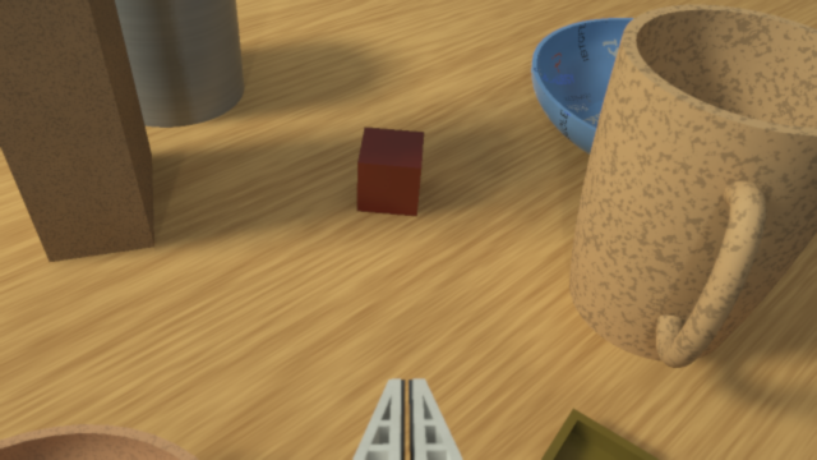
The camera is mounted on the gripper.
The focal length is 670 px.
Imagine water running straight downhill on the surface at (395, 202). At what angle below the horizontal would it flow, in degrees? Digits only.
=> 90
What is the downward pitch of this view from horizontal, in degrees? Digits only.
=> 42
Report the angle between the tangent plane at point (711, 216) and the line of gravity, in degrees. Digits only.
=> 2
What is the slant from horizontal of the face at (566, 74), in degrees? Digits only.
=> 41
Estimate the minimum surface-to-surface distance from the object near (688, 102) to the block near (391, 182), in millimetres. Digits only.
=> 78
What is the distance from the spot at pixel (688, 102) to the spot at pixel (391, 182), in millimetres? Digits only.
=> 158
